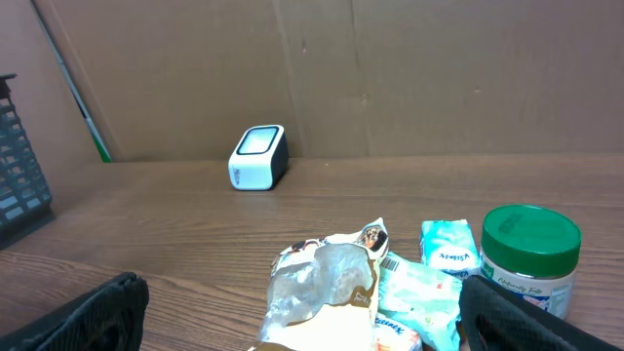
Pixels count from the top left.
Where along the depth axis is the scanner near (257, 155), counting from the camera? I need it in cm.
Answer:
About 58.1 centimetres.
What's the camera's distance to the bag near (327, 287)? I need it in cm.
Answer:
About 28.9 centimetres.
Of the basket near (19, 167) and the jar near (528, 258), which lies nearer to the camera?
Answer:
The jar.
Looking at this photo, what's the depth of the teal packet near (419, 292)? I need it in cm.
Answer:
About 28.8 centimetres.
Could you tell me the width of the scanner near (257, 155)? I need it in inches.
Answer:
About 4.5 inches.
